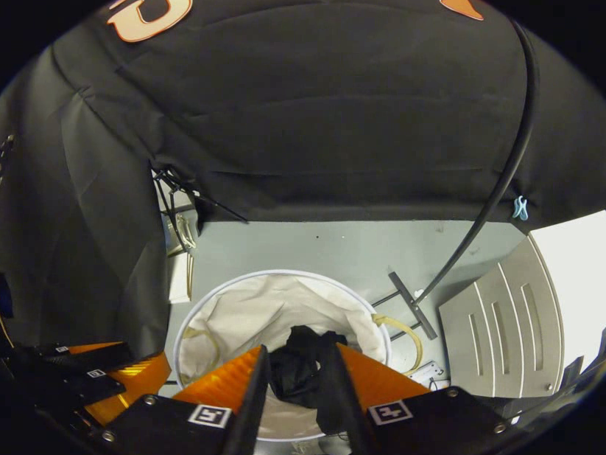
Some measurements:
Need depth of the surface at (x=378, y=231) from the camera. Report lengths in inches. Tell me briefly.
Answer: The surface at (x=378, y=231) lies at roughly 38.8 inches from the camera.
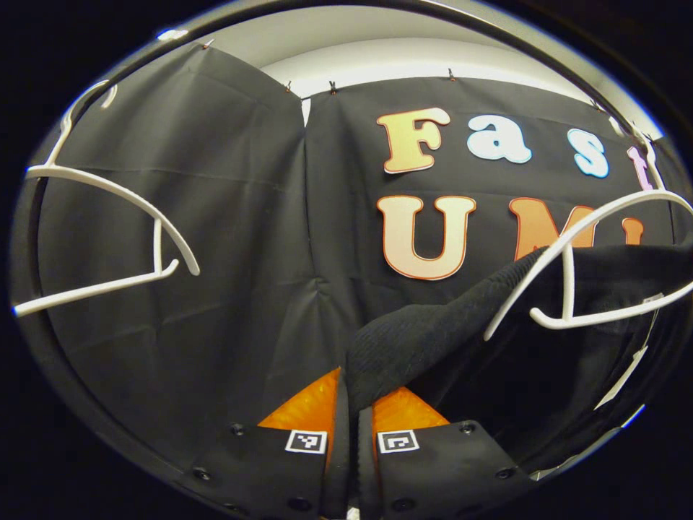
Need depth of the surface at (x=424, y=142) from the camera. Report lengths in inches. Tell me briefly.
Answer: The surface at (x=424, y=142) lies at roughly 29.8 inches from the camera.
